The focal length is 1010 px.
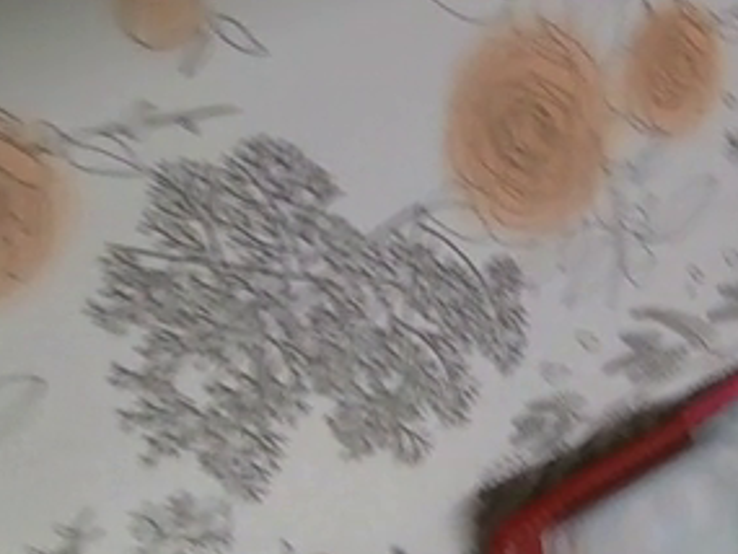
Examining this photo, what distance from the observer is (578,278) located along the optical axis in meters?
0.21

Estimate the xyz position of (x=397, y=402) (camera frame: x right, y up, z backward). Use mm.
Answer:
(5, -23, -189)

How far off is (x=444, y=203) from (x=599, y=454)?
0.07m

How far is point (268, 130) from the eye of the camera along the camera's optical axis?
0.17 metres

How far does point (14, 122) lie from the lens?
5.72 inches

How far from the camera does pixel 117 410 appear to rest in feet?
0.53

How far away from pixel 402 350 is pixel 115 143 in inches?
2.58

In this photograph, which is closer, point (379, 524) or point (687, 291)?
point (379, 524)

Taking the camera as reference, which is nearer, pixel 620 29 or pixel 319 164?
pixel 319 164

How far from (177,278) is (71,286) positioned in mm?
17

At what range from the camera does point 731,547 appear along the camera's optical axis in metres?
0.23

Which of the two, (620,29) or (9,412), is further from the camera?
(620,29)

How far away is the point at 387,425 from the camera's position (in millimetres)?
189

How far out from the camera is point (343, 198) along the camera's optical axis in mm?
176

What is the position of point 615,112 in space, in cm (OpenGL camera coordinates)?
(5.1, 3.4, -20.7)

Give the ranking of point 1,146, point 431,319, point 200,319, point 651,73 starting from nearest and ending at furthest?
1. point 1,146
2. point 200,319
3. point 431,319
4. point 651,73

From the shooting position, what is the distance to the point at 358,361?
18.3 cm

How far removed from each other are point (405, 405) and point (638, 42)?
9.0cm

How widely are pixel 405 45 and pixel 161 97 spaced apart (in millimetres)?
46

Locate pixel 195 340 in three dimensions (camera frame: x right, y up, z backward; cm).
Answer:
(-2.8, -1.0, -16.6)

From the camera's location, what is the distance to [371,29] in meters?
0.17

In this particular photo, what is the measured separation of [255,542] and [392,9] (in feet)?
0.31

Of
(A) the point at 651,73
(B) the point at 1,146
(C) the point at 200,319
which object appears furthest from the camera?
(A) the point at 651,73
